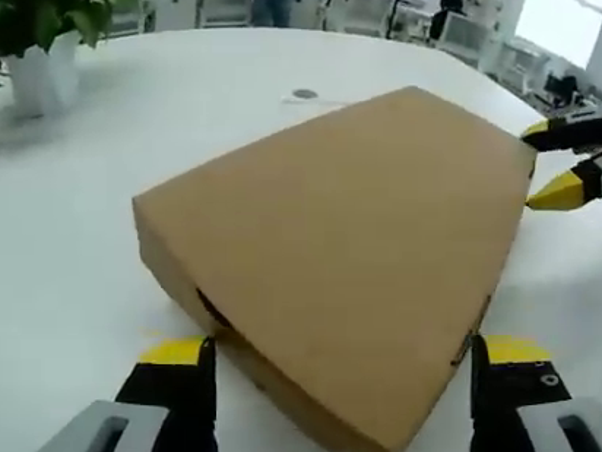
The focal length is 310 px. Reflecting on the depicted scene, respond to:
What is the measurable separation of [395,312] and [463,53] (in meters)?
3.116

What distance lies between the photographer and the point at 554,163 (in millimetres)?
419

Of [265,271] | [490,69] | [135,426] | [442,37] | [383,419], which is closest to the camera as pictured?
[135,426]

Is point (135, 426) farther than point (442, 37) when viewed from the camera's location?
No

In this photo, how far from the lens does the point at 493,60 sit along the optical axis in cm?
271.3

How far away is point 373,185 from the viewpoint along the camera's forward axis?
157 millimetres

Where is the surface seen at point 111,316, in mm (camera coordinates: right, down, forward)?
(-135, 65, 183)

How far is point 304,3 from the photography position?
249.3cm

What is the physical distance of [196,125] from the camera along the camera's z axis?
0.363 metres

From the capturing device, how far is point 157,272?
0.497ft

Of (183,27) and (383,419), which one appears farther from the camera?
(183,27)

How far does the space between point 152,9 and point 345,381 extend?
130.86 inches

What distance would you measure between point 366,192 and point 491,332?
0.517ft

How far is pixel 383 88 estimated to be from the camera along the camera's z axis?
524mm

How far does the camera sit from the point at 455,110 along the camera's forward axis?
0.254 m

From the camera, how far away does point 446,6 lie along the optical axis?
234.2cm

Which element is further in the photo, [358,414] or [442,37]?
[442,37]

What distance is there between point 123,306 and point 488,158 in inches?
11.27

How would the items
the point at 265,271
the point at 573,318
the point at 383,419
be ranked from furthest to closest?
the point at 573,318
the point at 265,271
the point at 383,419

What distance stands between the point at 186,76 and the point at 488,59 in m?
3.403

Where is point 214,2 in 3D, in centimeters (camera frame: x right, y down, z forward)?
(-92.3, -213.6, 237.1)

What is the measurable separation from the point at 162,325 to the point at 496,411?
19.2 cm

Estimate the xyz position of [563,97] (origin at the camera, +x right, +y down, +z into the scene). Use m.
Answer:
(3.584, -1.755, 2.867)
